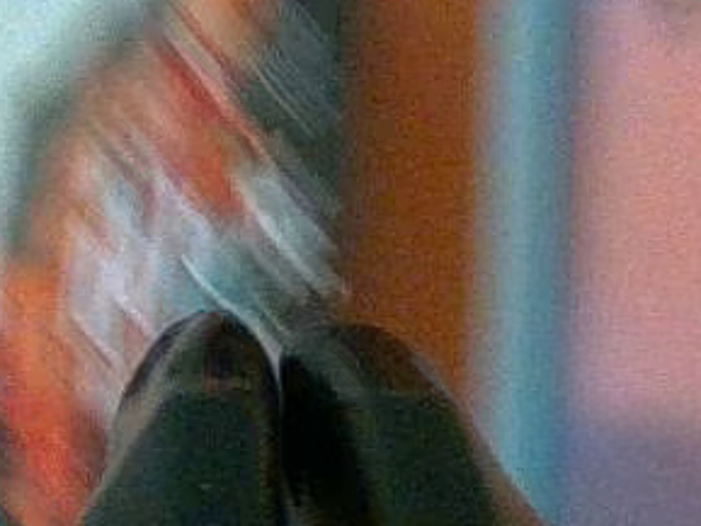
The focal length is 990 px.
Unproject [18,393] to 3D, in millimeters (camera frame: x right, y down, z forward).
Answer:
(-75, 30, 213)

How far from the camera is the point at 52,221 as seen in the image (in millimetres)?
226

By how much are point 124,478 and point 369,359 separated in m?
0.027

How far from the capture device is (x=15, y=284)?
0.752 feet

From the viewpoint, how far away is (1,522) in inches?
8.15

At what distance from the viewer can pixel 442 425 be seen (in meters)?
0.078

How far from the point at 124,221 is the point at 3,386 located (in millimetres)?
55

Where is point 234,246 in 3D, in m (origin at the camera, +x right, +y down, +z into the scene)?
(-0.020, -0.003, 0.165)

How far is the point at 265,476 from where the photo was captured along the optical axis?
70 millimetres

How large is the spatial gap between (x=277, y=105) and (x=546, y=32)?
0.046 m

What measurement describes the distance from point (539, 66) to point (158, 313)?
0.078 m

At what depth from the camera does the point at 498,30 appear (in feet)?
0.502

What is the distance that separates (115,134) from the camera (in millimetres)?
215

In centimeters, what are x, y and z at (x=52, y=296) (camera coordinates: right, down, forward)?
(-6.7, 0.8, 21.4)

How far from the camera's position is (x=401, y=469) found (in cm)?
7.3

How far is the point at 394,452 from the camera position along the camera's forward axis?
7.4 cm
